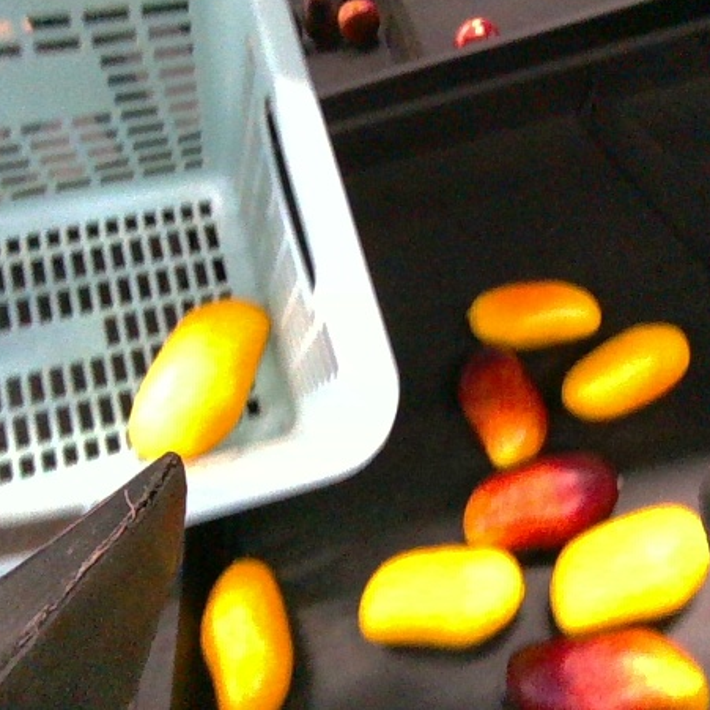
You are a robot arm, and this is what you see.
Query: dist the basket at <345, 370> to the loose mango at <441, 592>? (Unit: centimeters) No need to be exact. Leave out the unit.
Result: 21
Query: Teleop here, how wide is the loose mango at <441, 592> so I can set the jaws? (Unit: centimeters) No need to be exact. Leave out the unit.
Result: 6
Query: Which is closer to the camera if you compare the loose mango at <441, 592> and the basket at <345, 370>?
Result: basket
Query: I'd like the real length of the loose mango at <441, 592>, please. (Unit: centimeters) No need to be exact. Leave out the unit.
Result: 11
